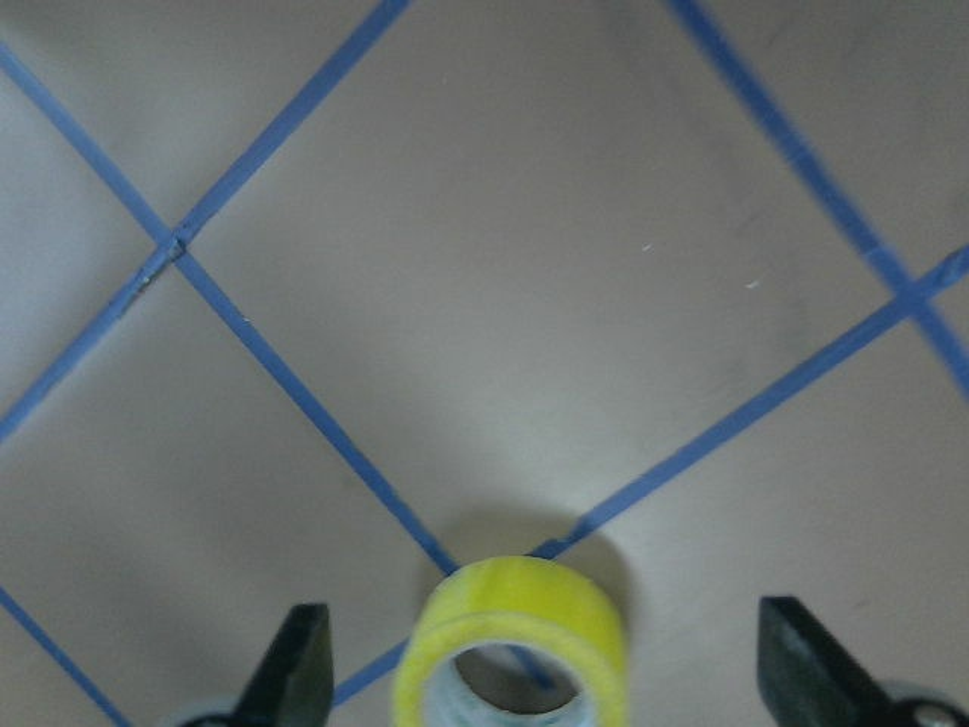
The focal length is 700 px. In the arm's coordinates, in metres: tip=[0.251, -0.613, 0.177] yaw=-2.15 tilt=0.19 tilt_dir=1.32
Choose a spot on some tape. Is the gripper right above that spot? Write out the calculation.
Tape: pixel (533, 605)
Going straight down, the gripper lands at: (581, 419)
Error right in the image ~ -0.020 m
Error up in the image ~ -0.079 m
Image right, in the arm's axes = (cos(yaw), sin(yaw)) = (cos(-2.15), sin(-2.15)) = (-0.547, -0.837)
Image up, in the arm's axes = (-sin(yaw), cos(yaw)) = (0.837, -0.547)
Move = error right * image right + error up * image up = -0.020 * (-0.547, -0.837) + (-0.079) * (0.837, -0.547) = (-0.055, 0.060) m
Target = tip + move = (0.251, -0.613) + (-0.055, 0.060) = (0.196, -0.553) m
Length of the move = sqrt((-0.055)**2 + 0.060**2) = 0.081 m
Lined up (within 0.02 m)? 0.081 >= 0.02, so no
